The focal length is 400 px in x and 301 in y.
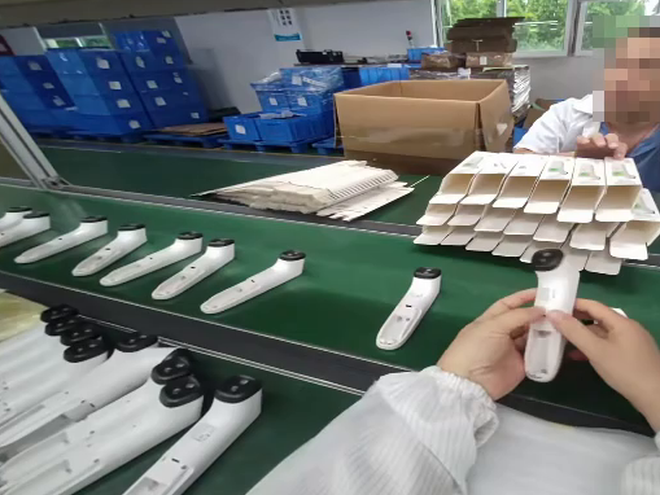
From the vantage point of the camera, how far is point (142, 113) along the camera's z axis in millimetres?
5412

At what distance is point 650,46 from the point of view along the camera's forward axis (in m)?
0.615

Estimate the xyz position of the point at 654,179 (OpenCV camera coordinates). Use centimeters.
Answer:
(73.7, -20.3, 75.7)

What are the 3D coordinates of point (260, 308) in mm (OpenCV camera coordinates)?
(-80, 101, 584)

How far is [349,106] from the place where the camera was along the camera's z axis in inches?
42.35

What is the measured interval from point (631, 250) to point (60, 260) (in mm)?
879

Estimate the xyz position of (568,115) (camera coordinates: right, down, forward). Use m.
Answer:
(0.544, -0.414, 0.811)

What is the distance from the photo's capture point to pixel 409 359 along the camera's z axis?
447 mm

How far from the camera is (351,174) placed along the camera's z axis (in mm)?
878

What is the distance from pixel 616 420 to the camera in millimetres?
303

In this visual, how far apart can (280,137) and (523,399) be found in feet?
13.979

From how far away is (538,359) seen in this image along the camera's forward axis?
33.0 cm

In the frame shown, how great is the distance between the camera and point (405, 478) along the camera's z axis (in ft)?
0.836

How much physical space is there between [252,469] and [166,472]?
0.060 meters

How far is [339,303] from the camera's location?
1.821 feet
